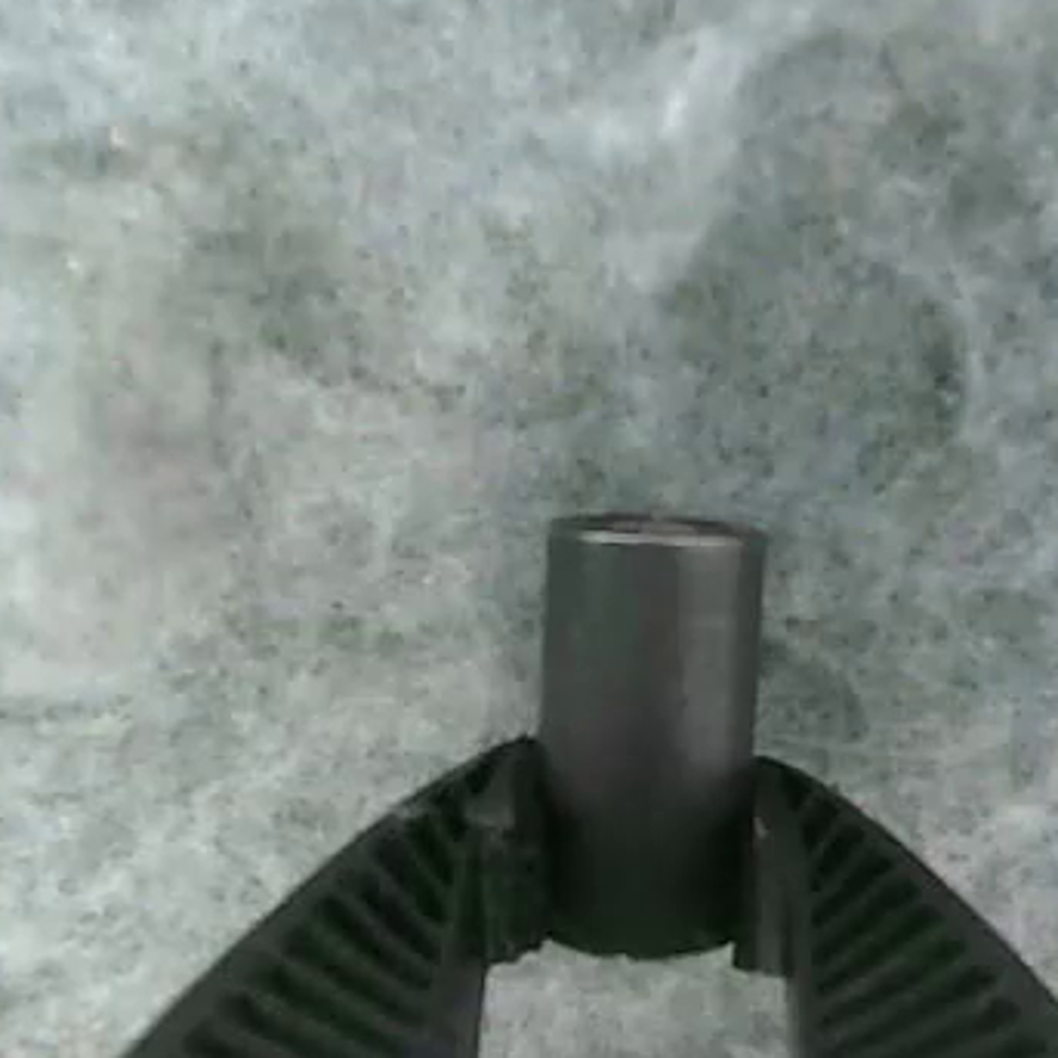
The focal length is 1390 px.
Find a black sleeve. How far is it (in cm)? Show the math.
Position in the image: (649, 646)
Endpoints: (630, 954), (659, 517)
Size in the image = √((659 − 630)² + (954 − 517)²) = 438 px
True size ≈ 3.7 cm
Distance = focal length × true size ÷ size in the image = 1390 × 3.7 ÷ 438 = 11.7 cm
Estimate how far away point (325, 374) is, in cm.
12.8
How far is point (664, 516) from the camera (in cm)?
12.8
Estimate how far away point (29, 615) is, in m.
0.133
